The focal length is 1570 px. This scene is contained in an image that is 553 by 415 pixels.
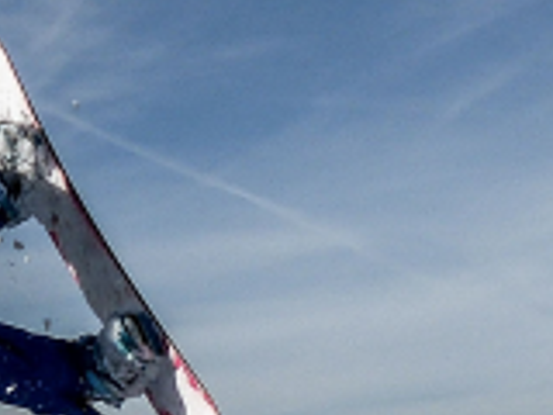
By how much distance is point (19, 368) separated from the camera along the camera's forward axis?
27.0ft

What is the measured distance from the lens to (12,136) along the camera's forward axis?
8.87 meters

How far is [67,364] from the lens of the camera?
8474 mm

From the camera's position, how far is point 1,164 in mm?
8512

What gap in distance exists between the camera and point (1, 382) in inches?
322

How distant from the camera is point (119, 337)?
8.44 metres
